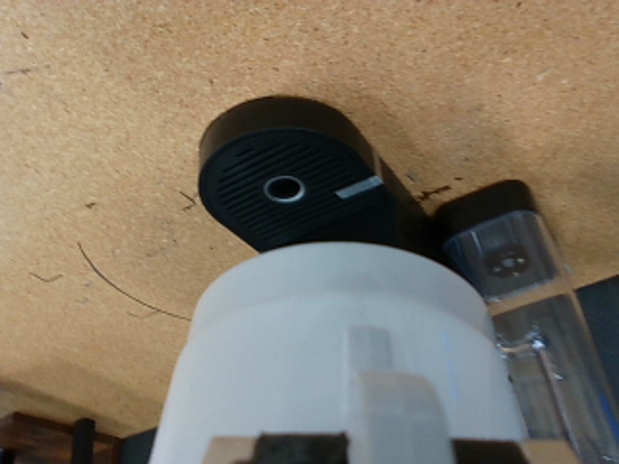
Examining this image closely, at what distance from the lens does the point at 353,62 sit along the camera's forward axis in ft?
1.184

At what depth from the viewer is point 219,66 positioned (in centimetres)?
35.7

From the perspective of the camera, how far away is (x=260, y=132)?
36.2cm

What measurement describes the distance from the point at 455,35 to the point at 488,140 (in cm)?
9.6

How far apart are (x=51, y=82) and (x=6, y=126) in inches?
2.10

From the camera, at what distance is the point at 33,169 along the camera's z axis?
16.50 inches

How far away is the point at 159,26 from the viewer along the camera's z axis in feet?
1.093

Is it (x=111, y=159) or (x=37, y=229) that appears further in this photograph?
(x=37, y=229)

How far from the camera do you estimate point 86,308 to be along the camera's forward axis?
57.7cm

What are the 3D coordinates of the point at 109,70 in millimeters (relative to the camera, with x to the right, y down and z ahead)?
(-125, -96, 355)

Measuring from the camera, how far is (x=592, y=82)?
38.5 centimetres

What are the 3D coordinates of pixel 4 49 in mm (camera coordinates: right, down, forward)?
(-180, -104, 339)

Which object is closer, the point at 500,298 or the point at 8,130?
the point at 8,130

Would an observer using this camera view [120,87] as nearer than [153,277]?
Yes

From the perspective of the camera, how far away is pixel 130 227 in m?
0.478

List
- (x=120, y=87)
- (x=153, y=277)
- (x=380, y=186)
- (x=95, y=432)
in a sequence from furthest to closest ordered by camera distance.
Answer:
1. (x=95, y=432)
2. (x=153, y=277)
3. (x=380, y=186)
4. (x=120, y=87)

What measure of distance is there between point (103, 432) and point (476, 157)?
69.0 centimetres

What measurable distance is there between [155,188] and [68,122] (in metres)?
0.079

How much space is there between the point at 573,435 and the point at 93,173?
1.144 ft

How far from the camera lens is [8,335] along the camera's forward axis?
61.1 cm

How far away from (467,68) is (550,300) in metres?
0.167

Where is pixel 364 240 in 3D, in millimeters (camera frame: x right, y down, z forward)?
(32, 7, 416)

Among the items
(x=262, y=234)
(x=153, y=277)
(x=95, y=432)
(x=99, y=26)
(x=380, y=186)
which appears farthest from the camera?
(x=95, y=432)
